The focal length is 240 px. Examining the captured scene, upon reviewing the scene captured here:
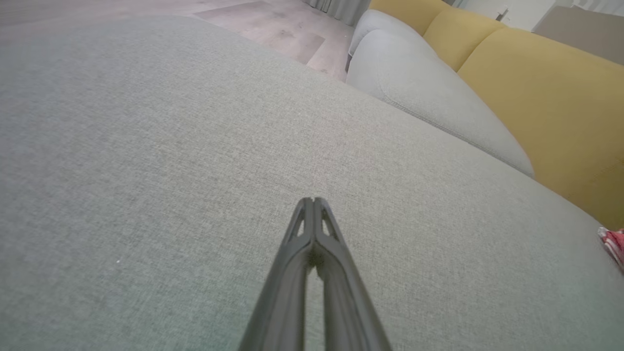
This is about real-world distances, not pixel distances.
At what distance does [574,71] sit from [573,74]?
18 millimetres

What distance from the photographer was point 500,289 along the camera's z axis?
0.201m

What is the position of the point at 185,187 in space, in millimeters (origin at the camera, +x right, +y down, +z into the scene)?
(-86, 2, 161)

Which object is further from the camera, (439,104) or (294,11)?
(294,11)

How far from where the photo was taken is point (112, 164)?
0.504ft

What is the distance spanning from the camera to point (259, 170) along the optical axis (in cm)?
19.0

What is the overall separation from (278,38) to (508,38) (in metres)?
1.353

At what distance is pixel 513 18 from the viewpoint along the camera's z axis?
1.626 m

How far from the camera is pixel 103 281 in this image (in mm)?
117

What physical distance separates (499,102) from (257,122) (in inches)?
46.74

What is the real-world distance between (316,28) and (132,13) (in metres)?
1.669

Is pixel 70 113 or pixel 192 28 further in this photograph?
pixel 192 28

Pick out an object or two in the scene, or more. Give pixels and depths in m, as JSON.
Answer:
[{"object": "grey seat cushion", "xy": [146, 170], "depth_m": 0.159}]

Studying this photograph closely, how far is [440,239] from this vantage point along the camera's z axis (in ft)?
0.698

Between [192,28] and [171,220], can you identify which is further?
[192,28]

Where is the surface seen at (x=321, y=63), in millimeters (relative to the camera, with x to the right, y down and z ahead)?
(65, -840, 1626)

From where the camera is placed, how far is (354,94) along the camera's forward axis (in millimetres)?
382

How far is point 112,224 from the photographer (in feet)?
0.437
